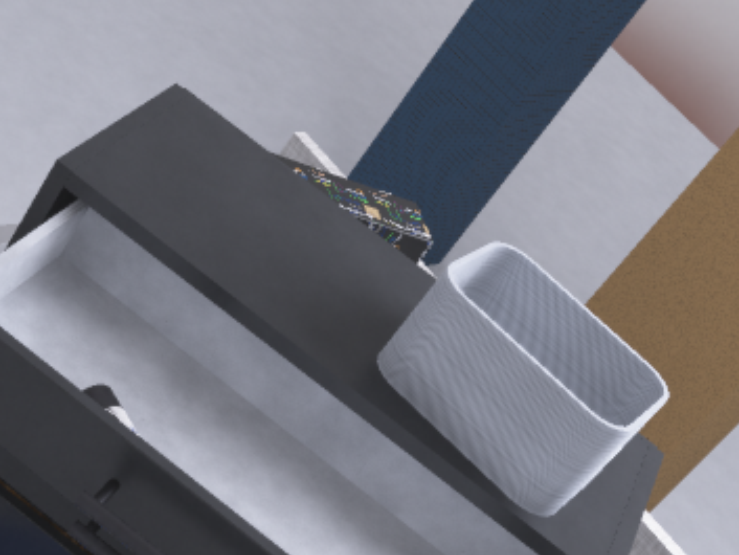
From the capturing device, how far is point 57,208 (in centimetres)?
116.1

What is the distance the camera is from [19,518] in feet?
4.05

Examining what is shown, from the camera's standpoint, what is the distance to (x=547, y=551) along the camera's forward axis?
1.12 m

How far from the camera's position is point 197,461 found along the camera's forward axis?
109.8cm

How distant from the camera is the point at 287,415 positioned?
3.862 feet

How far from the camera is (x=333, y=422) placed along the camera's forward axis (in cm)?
116.7

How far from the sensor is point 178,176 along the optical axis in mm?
1202

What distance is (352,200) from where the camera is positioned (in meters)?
1.43

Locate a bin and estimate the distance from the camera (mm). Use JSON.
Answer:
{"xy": [509, 388], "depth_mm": 1110}

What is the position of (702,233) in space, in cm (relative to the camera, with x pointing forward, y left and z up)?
(276.6, -53.1, 6.9)
